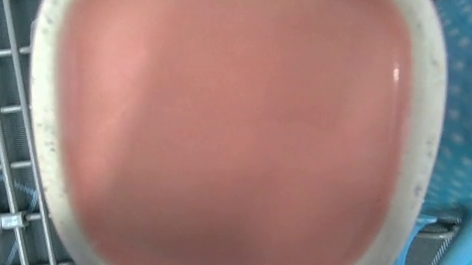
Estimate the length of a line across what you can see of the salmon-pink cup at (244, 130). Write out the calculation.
Real size ≈ 6.7 cm
Edge pixels: (34, 130), (440, 130)
Size in pixels = 440 − 34 = 406 px
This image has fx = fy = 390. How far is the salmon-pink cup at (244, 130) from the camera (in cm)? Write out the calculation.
Depth = focal length × real size / size in pixels = 390 × 6.7 / 406 = 6.4 cm
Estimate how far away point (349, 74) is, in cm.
6.4
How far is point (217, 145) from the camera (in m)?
0.064
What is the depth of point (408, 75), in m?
0.064
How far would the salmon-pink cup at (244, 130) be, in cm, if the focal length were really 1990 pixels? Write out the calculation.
Depth = focal length × real size / size in pixels = 1990 × 6.7 / 406 = 32.8 cm
